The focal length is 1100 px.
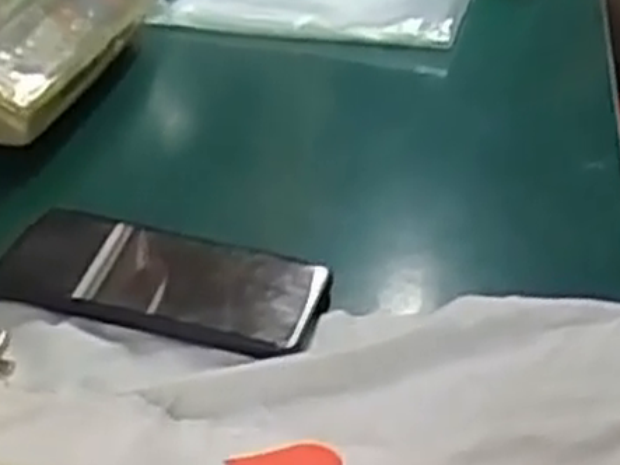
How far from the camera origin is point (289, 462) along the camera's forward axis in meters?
0.456

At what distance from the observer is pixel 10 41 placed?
711mm

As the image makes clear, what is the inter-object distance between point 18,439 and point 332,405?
13.4cm

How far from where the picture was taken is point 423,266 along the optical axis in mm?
584

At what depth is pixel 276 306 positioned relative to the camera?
546mm

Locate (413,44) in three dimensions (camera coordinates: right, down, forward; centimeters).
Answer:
(8.3, -14.9, 87.9)

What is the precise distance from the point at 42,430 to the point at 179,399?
59mm

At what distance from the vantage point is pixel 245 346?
20.55 inches

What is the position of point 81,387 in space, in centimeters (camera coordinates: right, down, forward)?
(-9.9, 6.7, 47.5)

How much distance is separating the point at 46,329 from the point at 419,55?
44.4 centimetres

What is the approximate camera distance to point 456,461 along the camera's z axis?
0.459m

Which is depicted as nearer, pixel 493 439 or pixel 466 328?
pixel 493 439

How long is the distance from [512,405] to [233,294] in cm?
14.9

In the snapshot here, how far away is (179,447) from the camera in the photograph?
1.511 feet

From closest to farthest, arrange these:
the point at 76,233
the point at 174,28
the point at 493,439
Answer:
the point at 493,439 → the point at 76,233 → the point at 174,28

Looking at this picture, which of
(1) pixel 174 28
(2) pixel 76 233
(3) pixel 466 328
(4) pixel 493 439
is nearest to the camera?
(4) pixel 493 439

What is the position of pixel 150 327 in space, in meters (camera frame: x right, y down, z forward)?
(-0.077, 0.046, 0.530)

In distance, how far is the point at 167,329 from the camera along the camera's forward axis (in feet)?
1.731

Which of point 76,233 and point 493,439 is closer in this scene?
point 493,439

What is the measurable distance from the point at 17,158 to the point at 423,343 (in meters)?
0.300

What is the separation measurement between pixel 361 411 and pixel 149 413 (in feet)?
0.305

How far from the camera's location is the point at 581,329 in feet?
1.777
